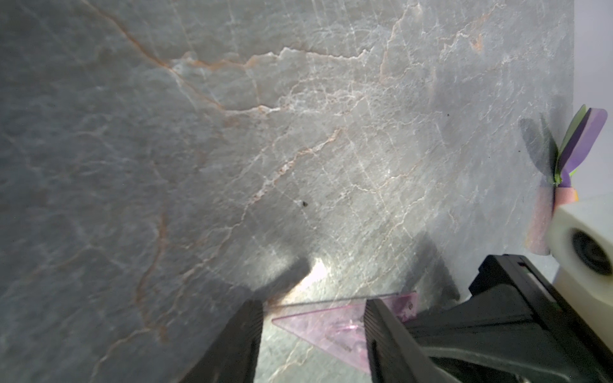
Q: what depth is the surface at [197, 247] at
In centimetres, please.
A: 8.5 centimetres
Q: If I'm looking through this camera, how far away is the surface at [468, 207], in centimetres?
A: 19.1 centimetres
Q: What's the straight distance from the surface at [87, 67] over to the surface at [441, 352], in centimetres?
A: 19.3 centimetres
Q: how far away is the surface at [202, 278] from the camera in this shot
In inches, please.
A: 3.4 inches
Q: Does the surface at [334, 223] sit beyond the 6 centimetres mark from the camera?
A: yes
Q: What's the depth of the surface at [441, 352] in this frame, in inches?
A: 4.7 inches
